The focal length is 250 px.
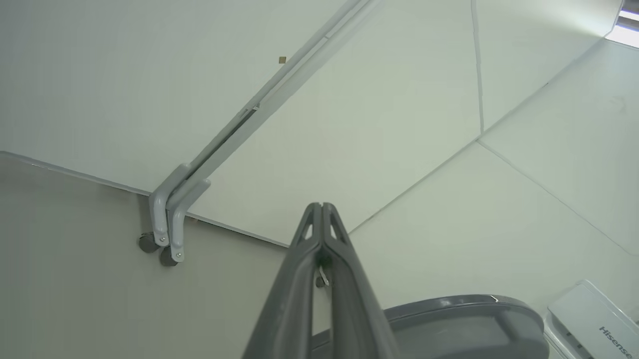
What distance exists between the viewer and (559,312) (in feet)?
1.397

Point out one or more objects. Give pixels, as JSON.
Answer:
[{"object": "wall", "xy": [125, 75]}]
